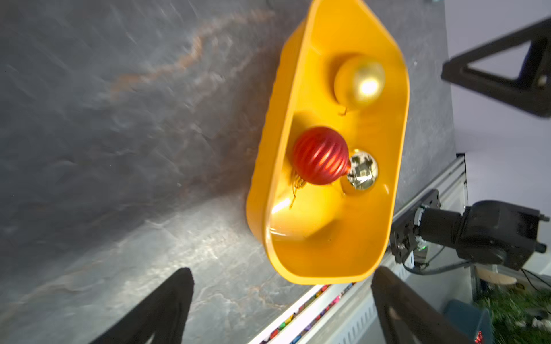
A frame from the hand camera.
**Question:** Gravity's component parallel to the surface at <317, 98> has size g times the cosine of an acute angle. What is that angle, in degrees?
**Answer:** 88

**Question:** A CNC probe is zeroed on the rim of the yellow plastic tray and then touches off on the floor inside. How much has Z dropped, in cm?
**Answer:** 7

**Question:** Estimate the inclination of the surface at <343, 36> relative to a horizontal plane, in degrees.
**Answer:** 85

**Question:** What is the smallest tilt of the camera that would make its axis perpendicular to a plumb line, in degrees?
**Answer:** 58

